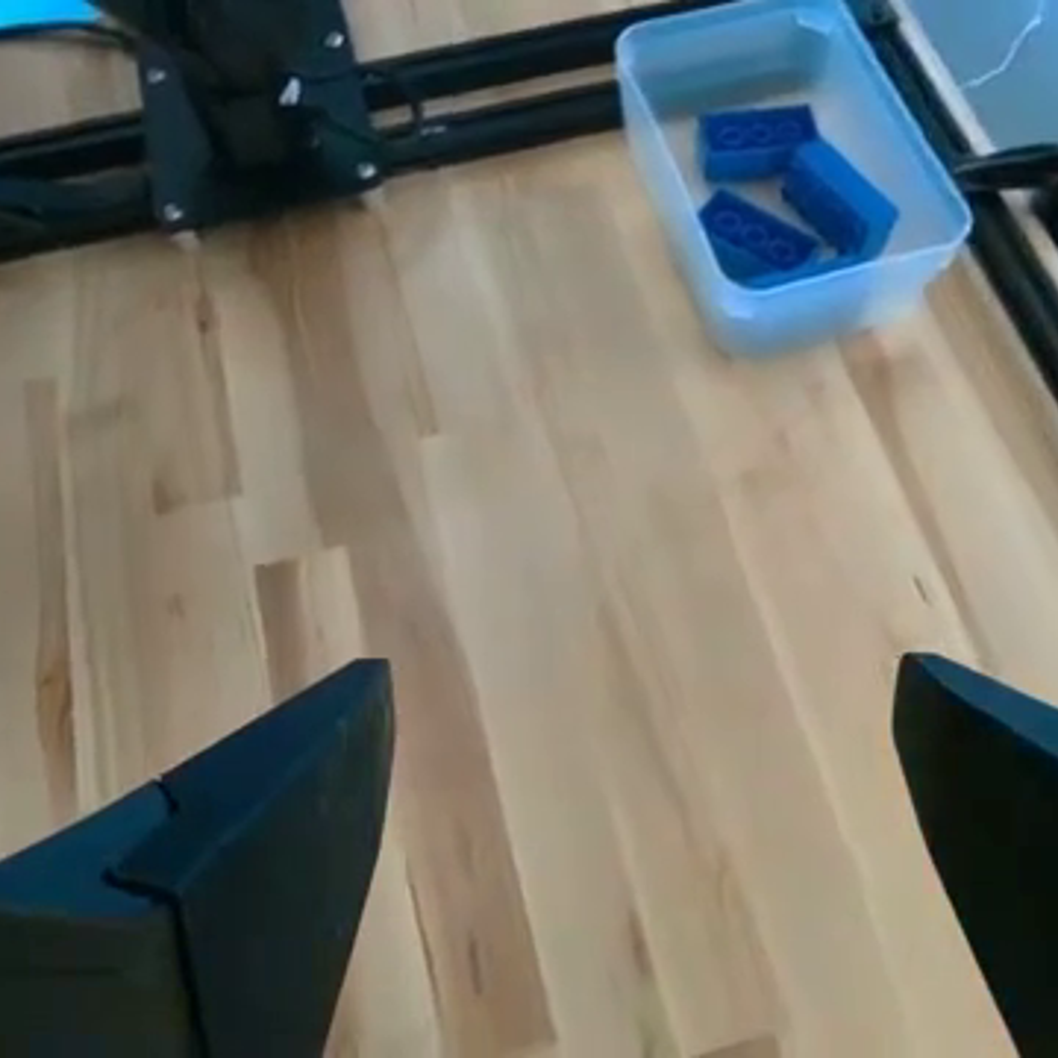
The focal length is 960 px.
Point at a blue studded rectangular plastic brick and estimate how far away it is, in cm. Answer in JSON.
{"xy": [745, 136], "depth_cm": 53.9}
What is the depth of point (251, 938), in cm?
6.9
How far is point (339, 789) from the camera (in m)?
0.087
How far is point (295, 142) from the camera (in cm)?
51.2
